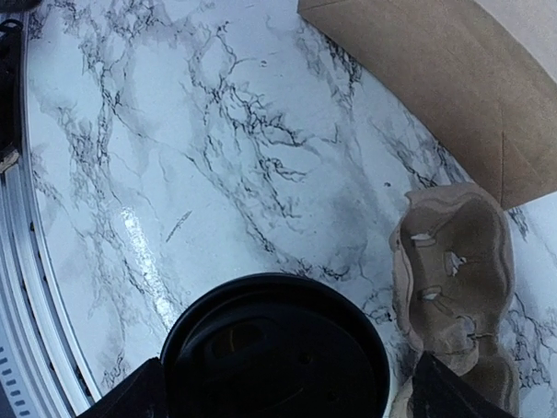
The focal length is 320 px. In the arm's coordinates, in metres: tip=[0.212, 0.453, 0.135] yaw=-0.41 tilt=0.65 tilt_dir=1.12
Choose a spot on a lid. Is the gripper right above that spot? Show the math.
Lid: at (277, 369)
Where the gripper would land: (289, 374)
Error right in the picture: about -0.004 m
Error up in the picture: about 0.002 m
Picture right, in the arm's axes = (cos(yaw), sin(yaw)) = (cos(-0.41), sin(-0.41)) = (0.917, -0.399)
Picture up, in the arm's axes = (-sin(yaw), cos(yaw)) = (0.399, 0.917)
Move = error right * picture right + error up * picture up = -0.004 * (0.917, -0.399) + 0.002 * (0.399, 0.917) = (-0.003, 0.003) m
New position = tip + move = (0.212, 0.453) + (-0.003, 0.003) = (0.209, 0.456) m
Length of the move = sqrt((-0.003)^2 + 0.003^2) = 0.004 m
Lined up (within 0.02 m)? 0.004 < 0.02, so yes
